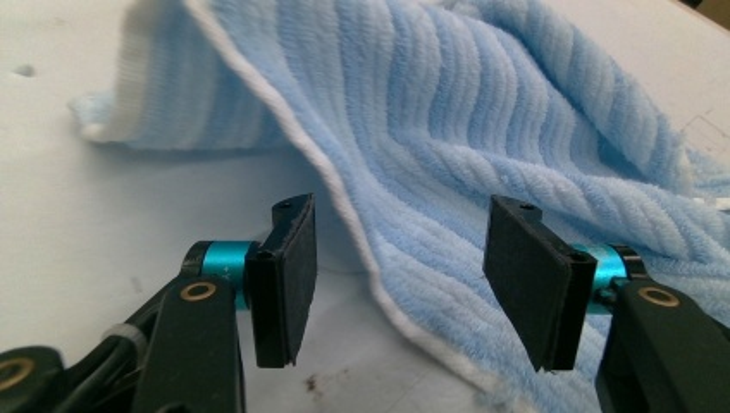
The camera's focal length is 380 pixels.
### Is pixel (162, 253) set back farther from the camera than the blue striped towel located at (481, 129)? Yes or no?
no

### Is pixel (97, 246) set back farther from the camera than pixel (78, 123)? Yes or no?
no

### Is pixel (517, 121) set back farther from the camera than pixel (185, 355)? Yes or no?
yes

